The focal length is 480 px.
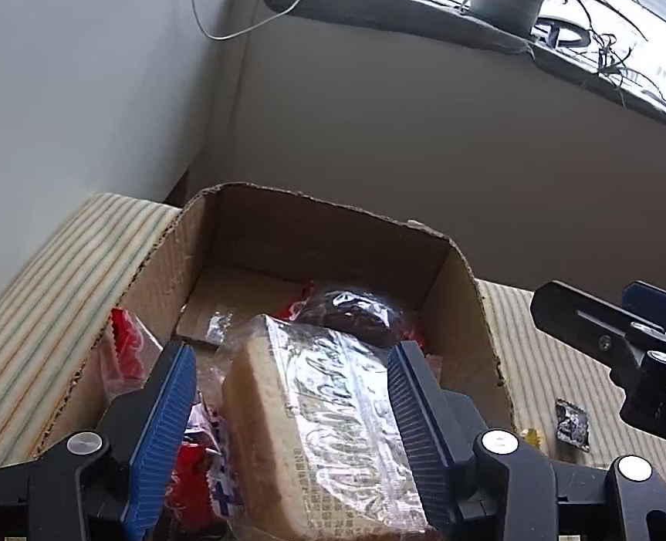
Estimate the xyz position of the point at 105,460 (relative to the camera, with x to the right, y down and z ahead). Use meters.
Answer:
(-0.039, 0.034, 0.072)

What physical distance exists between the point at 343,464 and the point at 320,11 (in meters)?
0.667

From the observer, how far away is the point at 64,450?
0.233 ft

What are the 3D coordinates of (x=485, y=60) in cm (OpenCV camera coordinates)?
(24.8, -32.4, 67.2)

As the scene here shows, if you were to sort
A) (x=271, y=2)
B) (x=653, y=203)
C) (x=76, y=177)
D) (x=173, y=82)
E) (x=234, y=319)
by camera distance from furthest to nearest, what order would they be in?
(x=653, y=203), (x=271, y=2), (x=173, y=82), (x=76, y=177), (x=234, y=319)

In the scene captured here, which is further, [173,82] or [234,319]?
[173,82]

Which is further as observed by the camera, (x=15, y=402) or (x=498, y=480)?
(x=15, y=402)

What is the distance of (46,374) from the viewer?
0.689 ft

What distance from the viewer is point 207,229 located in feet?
0.976

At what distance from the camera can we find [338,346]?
0.217m

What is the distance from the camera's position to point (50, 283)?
0.261 metres

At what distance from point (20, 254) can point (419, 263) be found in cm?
26.5

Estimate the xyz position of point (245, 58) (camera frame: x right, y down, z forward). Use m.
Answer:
(-0.134, -0.334, 0.689)

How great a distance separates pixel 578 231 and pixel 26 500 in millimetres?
951

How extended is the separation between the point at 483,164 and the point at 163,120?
52.5cm

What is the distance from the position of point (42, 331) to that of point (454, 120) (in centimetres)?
67.5

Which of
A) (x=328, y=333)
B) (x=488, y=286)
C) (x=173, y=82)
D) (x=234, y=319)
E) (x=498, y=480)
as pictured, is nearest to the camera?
(x=498, y=480)

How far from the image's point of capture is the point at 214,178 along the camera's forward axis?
814 millimetres

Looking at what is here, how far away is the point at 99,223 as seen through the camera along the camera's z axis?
1.061 ft

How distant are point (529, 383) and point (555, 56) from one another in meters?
0.591

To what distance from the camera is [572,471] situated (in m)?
0.077

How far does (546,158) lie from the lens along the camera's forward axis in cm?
75.8
